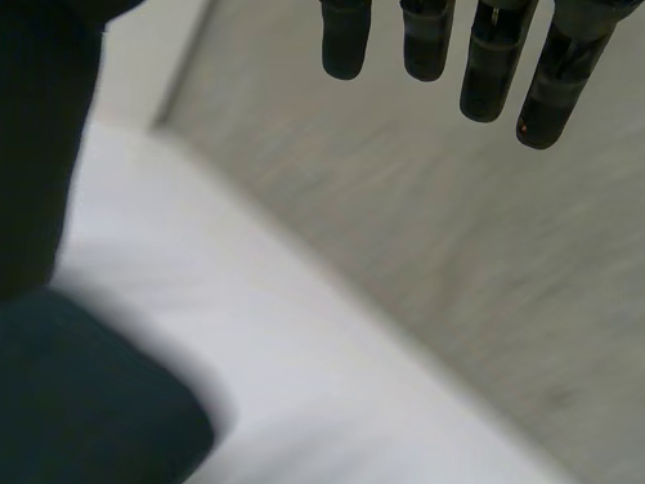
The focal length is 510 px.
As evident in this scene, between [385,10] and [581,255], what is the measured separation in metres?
0.404

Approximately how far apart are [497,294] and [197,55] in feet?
2.098

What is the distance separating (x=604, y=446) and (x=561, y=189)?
0.934 feet

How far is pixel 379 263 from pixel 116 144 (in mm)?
446

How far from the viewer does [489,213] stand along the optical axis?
0.609m

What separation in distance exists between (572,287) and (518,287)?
0.058m

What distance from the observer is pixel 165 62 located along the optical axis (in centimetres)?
87.3

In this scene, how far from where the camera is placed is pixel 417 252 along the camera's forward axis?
2.166 ft

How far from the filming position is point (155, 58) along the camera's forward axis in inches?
33.75

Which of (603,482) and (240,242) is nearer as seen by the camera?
(603,482)

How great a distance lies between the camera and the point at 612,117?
0.538 m

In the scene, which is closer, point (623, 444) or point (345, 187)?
point (623, 444)

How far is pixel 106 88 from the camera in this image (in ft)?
2.716

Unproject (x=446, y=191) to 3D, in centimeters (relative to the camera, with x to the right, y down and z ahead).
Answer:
(15.5, -6.4, 64.0)

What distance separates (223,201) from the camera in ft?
2.576

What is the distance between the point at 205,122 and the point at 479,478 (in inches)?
26.91

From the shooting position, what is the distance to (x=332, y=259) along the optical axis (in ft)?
2.395

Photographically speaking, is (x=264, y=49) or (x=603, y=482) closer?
(x=603, y=482)

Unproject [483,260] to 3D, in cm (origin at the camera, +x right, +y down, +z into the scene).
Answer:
(19.5, 2.3, 61.4)

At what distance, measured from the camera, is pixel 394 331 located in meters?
0.670

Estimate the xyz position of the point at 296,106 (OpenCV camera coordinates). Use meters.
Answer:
(-0.038, -0.203, 0.767)
